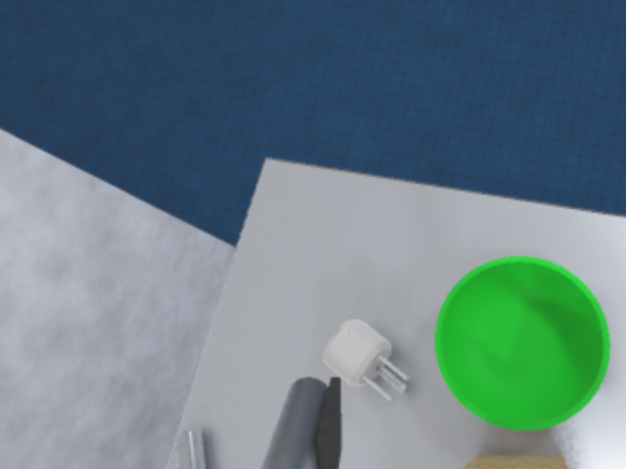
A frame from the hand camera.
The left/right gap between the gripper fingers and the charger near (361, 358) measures 4.2 cm left.
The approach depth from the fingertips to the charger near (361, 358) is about 13.9 cm.
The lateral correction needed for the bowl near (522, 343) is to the right.
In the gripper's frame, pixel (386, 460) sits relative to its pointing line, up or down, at 12.2 cm down.
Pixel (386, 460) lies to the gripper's left.
